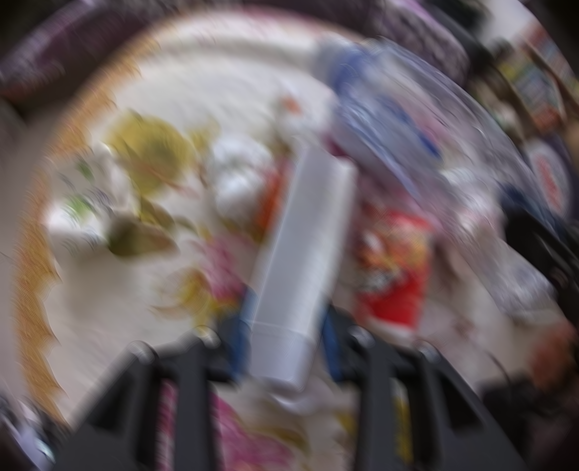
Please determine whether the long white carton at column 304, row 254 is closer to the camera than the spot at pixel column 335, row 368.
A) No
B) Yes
A
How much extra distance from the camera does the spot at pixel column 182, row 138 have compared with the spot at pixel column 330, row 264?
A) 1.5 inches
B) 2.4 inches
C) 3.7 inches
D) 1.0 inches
B
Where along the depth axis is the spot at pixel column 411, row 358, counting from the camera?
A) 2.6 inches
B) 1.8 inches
A
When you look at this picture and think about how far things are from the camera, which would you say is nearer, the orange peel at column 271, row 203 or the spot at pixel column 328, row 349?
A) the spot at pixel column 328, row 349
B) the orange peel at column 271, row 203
A
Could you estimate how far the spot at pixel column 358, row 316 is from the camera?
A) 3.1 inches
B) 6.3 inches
B
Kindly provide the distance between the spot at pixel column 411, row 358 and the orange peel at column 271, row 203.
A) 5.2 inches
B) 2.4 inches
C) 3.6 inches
A
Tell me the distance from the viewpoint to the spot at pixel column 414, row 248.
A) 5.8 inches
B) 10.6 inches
A
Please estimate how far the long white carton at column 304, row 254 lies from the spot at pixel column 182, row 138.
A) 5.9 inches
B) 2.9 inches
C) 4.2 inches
A
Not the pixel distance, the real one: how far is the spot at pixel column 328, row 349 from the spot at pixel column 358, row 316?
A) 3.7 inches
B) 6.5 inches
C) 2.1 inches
A
